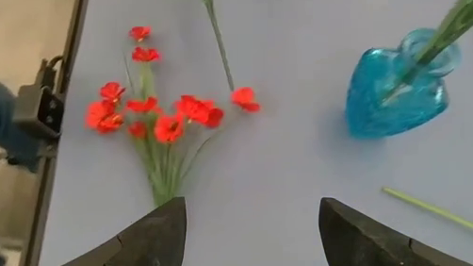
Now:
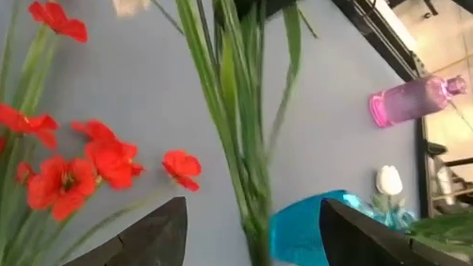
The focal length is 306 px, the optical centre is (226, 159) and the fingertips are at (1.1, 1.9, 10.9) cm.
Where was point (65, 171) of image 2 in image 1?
[169, 122]
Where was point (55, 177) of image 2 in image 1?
[165, 126]
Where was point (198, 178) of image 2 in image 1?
[257, 99]
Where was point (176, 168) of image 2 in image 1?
[240, 100]
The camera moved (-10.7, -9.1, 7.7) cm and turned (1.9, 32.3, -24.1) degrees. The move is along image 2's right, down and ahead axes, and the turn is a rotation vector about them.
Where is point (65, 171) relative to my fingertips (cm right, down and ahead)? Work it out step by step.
In image 1: (169, 122)
Lens distortion: small
Corrected for the turn = (169, 122) rotated by (-1.9, -32.3, 24.1) degrees = (-21, 53)
Shift in y = 53 − 171 = -118 px
Pixels from centre = 53 − 159 = -106 px
Depth = (focal length × move down − pixels from centre × move ahead) / shift = (306 × (-9.1) − (-106) × 7.7) / (-118) = (-2784.6 − (-816.2)) / (-118) = -1968.4 / (-118) = 16.7 cm
Right of the camera = (x − centre x) × depth / focal length = (65 − 226) × 16.7 / 306 = -8.8 cm
Down from the camera = (y − centre y) × depth / focal length = (171 − 159) × 16.7 / 306 = 0.7 cm
From the fingertips = (right, down, depth) − fingertips = (-8.8, 0.7, 16.7) − (1.1, 1.9, 10.9) = (-9.9, -1.2, 5.8) cm
Between the fingers? no
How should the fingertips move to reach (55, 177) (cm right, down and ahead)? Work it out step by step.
In image 1: (165, 126)
Lens distortion: small
Corrected for the turn = (165, 126) rotated by (-1.9, -32.3, 24.1) degrees = (-30, 54)
Shift in y = 54 − 177 = -123 px
Pixels from centre = 54 − 159 = -105 px
Depth = (focal length × move down − pixels from centre × move ahead) / shift = (306 × (-9.1) − (-105) × 7.7) / (-123) = (-2784.6 − (-808.5)) / (-123) = -1976.1 / (-123) = 16.1 cm
Right of the camera = (x − centre x) × depth / focal length = (55 − 226) × 16.1 / 306 = -9.0 cm
Down from the camera = (y − centre y) × depth / focal length = (177 − 159) × 16.1 / 306 = 0.9 cm
From the fingertips = (right, down, depth) − fingertips = (-9.0, 0.9, 16.1) − (1.1, 1.9, 10.9) = (-10.1, -1.0, 5.2) cm
Between the fingers? no
